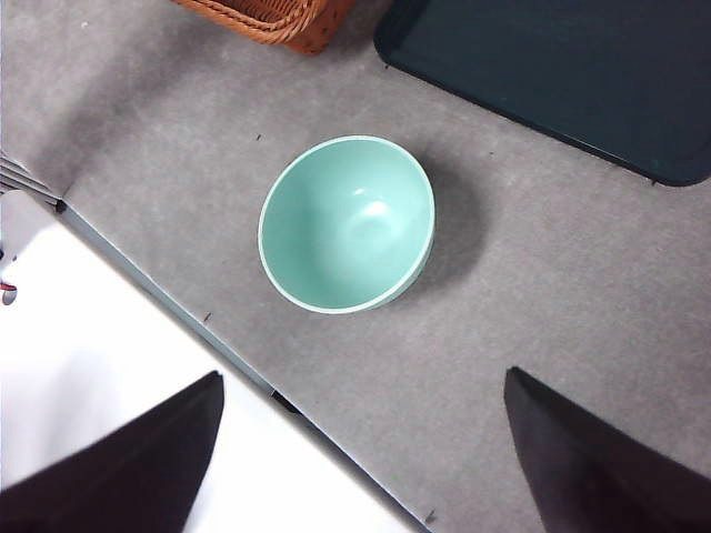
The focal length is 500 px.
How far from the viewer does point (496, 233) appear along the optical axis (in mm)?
339

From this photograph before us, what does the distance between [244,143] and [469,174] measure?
0.199 meters

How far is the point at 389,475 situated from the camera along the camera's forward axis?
0.319 m

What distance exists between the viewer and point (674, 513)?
0.218 feet

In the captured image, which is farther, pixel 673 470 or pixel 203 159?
pixel 203 159

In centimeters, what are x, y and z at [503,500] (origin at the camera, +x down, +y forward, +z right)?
(13.7, 29.4, 8.1)

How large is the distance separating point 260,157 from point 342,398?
214mm

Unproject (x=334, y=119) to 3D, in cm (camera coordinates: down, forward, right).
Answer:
(-11.9, 41.0, -2.4)

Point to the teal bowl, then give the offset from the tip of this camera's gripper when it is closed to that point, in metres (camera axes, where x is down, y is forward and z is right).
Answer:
(347, 225), offset (-0.059, 0.247, -0.014)

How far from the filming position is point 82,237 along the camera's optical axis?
47.7 centimetres

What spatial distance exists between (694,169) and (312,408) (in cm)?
28.6

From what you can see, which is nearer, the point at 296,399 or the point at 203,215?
the point at 296,399

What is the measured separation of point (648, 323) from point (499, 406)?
0.325 ft

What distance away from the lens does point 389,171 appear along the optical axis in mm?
345

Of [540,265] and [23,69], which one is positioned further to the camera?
[23,69]

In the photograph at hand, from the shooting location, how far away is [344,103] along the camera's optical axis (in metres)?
0.411

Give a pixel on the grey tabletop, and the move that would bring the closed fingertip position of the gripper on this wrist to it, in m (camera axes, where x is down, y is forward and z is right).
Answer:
(556, 279), offset (-0.021, 0.194, 0.120)

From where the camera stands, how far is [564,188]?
13.03 inches

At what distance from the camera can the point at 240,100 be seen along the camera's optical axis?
450 mm
